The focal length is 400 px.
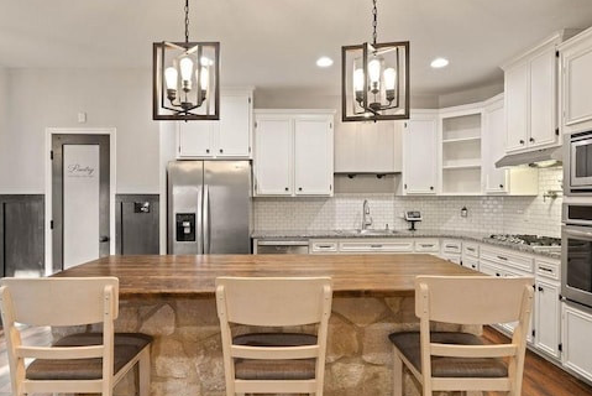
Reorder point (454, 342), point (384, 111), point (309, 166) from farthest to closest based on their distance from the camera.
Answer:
point (309, 166), point (384, 111), point (454, 342)

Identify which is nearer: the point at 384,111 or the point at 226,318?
the point at 226,318

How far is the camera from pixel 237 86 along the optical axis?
4.58 m

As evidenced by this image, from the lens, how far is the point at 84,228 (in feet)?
13.6

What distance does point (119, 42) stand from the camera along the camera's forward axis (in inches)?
135

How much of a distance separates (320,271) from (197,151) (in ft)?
9.10

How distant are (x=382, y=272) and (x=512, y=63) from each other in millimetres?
2891

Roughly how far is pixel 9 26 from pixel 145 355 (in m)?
2.91

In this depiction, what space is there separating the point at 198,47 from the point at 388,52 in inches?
38.3

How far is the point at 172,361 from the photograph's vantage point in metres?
2.02

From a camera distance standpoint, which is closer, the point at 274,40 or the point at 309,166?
the point at 274,40

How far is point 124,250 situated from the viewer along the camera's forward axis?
4.15 metres

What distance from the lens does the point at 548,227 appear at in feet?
13.2

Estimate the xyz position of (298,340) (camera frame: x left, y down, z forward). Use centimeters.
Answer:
(-1, 64, 179)

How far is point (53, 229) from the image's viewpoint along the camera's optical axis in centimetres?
413

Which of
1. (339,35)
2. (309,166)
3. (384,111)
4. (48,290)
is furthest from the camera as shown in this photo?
(309,166)

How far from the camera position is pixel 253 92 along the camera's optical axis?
4877mm

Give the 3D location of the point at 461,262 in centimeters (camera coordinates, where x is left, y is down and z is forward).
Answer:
(-185, 73, 450)

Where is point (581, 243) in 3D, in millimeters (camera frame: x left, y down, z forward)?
(-1941, 307, 2761)

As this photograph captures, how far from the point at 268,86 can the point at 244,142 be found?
0.78 meters

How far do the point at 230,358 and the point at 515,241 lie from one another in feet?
10.3

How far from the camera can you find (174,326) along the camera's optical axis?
6.60 ft

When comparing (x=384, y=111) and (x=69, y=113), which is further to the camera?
(x=69, y=113)
